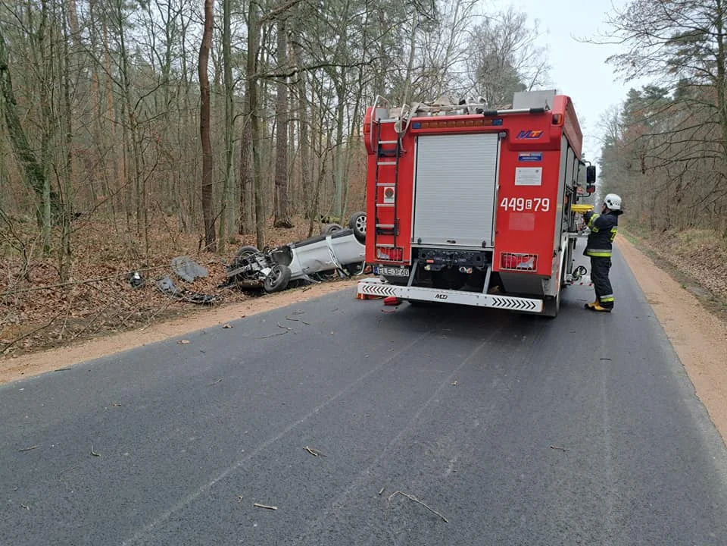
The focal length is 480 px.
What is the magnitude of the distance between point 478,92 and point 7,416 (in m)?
27.2

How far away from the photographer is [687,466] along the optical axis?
3254mm

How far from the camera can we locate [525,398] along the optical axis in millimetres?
4391

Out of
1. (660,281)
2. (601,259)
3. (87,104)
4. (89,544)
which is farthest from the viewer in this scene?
(87,104)

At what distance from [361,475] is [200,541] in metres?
1.04

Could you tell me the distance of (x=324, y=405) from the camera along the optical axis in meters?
4.12

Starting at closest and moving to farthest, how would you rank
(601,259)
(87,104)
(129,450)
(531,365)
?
(129,450) → (531,365) → (601,259) → (87,104)

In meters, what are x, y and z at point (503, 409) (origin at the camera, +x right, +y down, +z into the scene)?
(1.22, 1.18, 4.15)

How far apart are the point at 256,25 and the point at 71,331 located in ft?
32.1

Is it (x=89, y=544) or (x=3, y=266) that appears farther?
(x=3, y=266)

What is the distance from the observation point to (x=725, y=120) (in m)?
15.3

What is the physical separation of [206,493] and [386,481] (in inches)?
43.0

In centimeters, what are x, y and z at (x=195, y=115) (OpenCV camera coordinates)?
(-751, -703, 2141)

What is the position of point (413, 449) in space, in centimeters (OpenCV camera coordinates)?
(35, 126, 341)

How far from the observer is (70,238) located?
9945mm

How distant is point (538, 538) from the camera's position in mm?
2514

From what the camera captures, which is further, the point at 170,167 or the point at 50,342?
the point at 170,167

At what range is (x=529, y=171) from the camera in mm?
6223

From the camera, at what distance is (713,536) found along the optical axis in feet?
8.37

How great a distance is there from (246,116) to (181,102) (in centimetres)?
1096

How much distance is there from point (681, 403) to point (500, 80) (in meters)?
26.6

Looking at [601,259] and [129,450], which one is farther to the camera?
[601,259]

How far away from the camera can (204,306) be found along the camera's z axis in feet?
29.8
